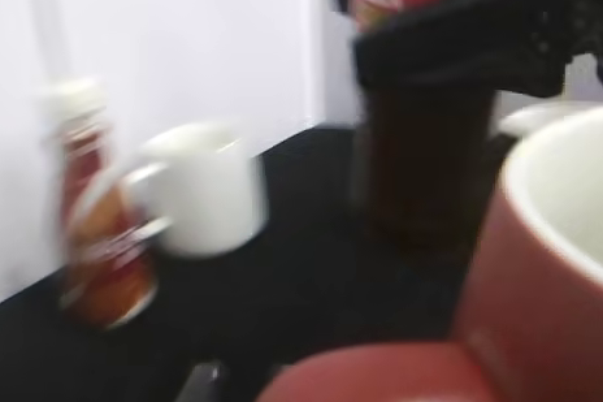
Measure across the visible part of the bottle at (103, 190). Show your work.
Actual size ≈ 16.1 cm
Edge pixels: (97, 82), (111, 326)
Size in pixels = √((111 − 97)² + (326 − 82)²) = 244 px
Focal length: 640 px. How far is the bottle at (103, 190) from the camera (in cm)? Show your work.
Depth = focal length × actual size / size in pixels = 640 × 16.1 / 244 = 42.2 cm
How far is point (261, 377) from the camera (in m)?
0.37
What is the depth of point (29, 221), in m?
0.51
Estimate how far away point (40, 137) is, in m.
0.50
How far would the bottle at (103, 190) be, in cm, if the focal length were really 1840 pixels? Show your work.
Depth = focal length × actual size / size in pixels = 1840 × 16.1 / 244 = 121.4 cm
